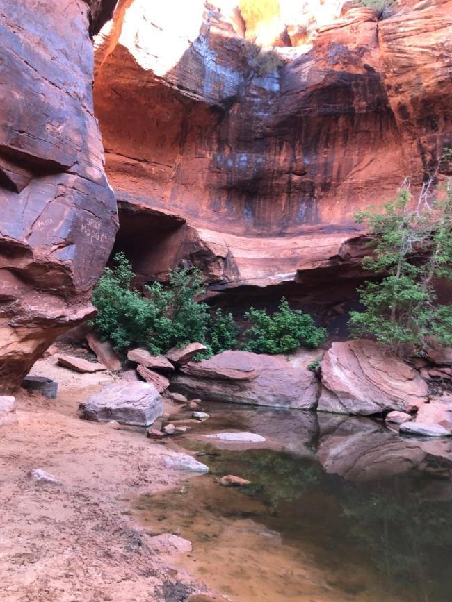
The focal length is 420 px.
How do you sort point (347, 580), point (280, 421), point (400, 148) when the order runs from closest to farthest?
1. point (347, 580)
2. point (280, 421)
3. point (400, 148)

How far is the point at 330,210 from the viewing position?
14.5 m

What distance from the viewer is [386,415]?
912cm

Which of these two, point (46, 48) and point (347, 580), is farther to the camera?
point (46, 48)

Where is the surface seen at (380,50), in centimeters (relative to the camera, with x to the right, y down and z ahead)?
(473, -767, 1279)

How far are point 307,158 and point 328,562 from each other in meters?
13.8

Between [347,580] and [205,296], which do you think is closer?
[347,580]

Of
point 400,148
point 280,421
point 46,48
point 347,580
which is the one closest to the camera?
point 347,580

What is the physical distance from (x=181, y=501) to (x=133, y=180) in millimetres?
11673

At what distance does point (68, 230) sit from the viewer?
5.61m

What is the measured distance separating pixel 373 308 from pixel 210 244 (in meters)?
5.34

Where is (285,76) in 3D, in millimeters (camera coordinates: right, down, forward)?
(2056, -7790, 14490)

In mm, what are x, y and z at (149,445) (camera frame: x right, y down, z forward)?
(-954, 1795, 5177)

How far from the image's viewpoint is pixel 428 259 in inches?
433

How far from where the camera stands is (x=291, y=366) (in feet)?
36.2

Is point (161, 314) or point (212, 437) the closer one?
point (212, 437)

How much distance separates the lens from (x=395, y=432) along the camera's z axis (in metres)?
7.78

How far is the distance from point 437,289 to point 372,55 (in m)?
7.51

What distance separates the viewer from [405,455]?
624cm

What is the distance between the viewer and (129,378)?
9.71m

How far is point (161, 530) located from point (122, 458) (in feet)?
5.08

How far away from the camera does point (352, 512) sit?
3.88 metres

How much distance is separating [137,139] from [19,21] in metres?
8.22
